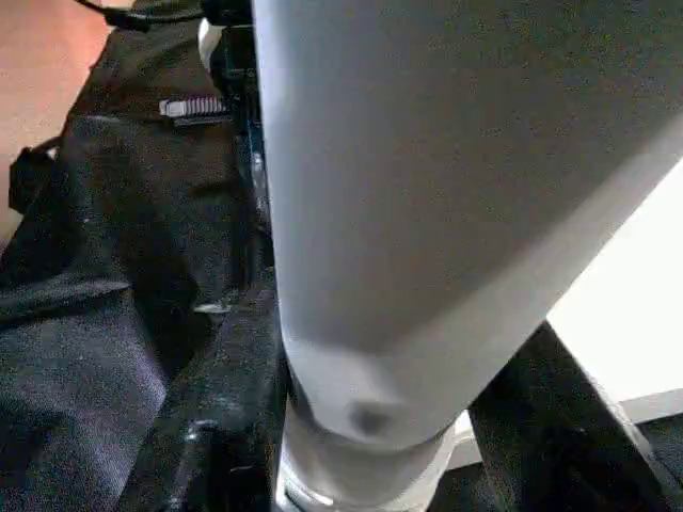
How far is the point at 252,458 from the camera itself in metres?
0.063

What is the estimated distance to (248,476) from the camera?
64 mm

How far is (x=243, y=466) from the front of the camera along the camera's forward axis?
0.063 meters

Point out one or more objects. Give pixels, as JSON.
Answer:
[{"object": "tube", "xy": [426, 192]}]
